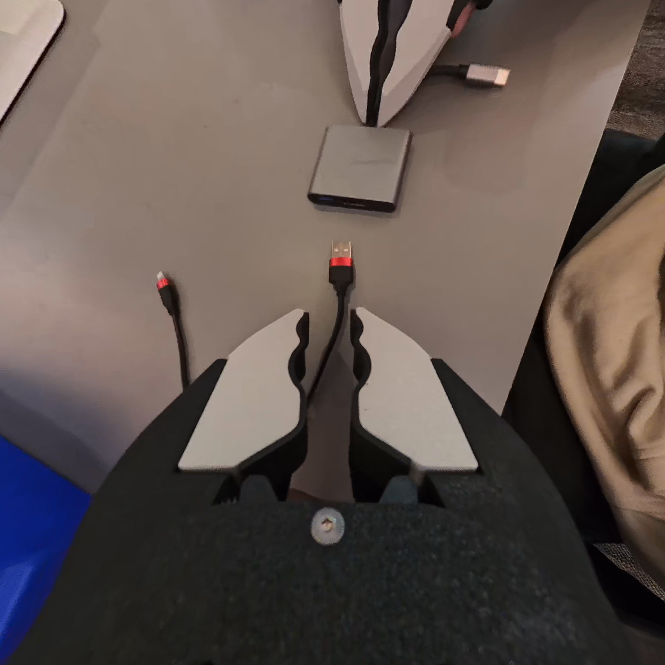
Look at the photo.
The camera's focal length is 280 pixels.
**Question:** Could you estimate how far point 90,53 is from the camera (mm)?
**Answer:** Around 265 millimeters

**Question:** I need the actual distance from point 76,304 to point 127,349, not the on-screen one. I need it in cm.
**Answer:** Around 6.2 centimeters

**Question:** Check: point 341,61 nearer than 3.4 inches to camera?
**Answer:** No

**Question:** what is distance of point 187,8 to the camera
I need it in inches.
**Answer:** Around 9.9 inches

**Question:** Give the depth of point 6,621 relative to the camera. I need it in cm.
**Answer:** Around 11.9 centimeters

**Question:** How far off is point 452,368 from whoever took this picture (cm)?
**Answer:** Around 15.5 centimeters

